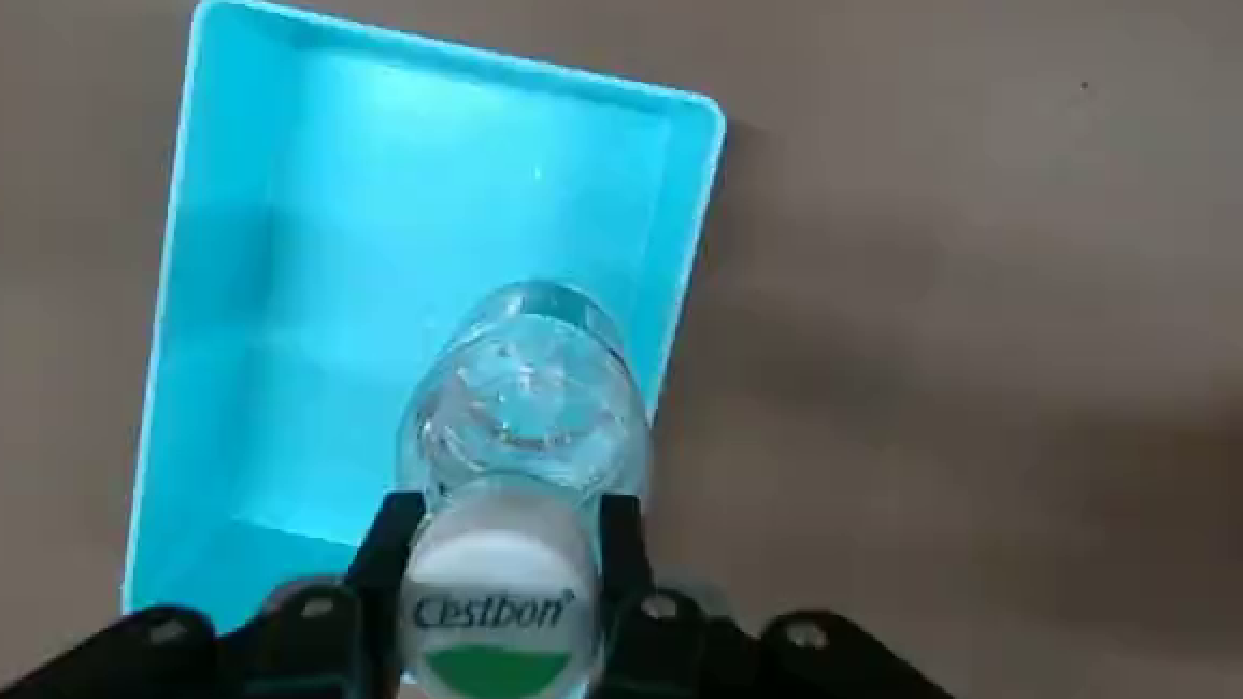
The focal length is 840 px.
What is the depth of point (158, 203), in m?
0.484
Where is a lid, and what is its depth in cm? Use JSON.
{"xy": [499, 588], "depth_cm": 12.2}
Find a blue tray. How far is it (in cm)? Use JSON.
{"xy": [370, 177], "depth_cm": 48.0}
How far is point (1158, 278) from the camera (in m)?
0.485
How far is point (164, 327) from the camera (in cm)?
39.6
